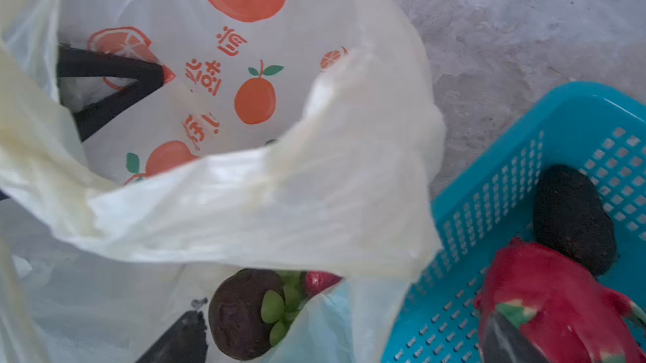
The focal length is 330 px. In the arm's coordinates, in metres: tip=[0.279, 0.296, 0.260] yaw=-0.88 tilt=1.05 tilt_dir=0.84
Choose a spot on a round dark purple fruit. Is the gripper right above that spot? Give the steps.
Round dark purple fruit: pixel (243, 315)
Spot straight below the gripper: (415, 349)
Error right in the picture ≈ -0.116 m
Error up in the picture ≈ 0.017 m
Picture right, in the arm's axes = (cos(yaw), sin(yaw)) = (cos(-0.88), sin(-0.88)) = (0.637, -0.771)
Picture up, in the arm's axes = (-sin(yaw), cos(yaw)) = (0.771, 0.637)
Move = error right · picture right + error up · picture up = -0.116 · (0.637, -0.771) + 0.017 · (0.771, 0.637) = (-0.061, 0.100) m
Target = tip + move = (0.279, 0.296) + (-0.061, 0.100) = (0.218, 0.396) m
Distance to move = √((-0.061)² + 0.100²) = 0.117 m
Lined up (within 0.02 m)? 0.117 ≥ 0.02, so no
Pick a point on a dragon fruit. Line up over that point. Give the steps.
Dragon fruit: pixel (553, 306)
Spot straight below the gripper: (415, 349)
Error right in the picture ≈ 0.095 m
Error up in the picture ≈ 0.020 m
Picture right, in the arm's axes = (cos(yaw), sin(yaw)) = (cos(-0.88), sin(-0.88)) = (0.637, -0.771)
Picture up, in the arm's axes = (-sin(yaw), cos(yaw)) = (0.771, 0.637)
Move = error right · picture right + error up · picture up = 0.095 · (0.637, -0.771) + 0.020 · (0.771, 0.637) = (0.076, -0.061) m
Target = tip + move = (0.279, 0.296) + (0.076, -0.061) = (0.355, 0.235) m
Distance to move = √(0.076² + (-0.061)²) = 0.097 m
Lined up before moving (within 0.02 m)? 0.097 ≥ 0.02, so no
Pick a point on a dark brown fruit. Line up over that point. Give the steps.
Dark brown fruit: pixel (574, 220)
Spot straight below the gripper: (415, 349)
Error right in the picture ≈ 0.137 m
Error up in the picture ≈ 0.081 m
Picture right, in the arm's axes = (cos(yaw), sin(yaw)) = (cos(-0.88), sin(-0.88)) = (0.637, -0.771)
Picture up, in the arm's axes = (-sin(yaw), cos(yaw)) = (0.771, 0.637)
Move = error right · picture right + error up · picture up = 0.137 · (0.637, -0.771) + 0.081 · (0.771, 0.637) = (0.150, -0.054) m
Target = tip + move = (0.279, 0.296) + (0.150, -0.054) = (0.429, 0.242) m
Distance to move = √(0.150² + (-0.054)²) = 0.159 m
Lined up before moving (within 0.02 m)? 0.159 ≥ 0.02, so no
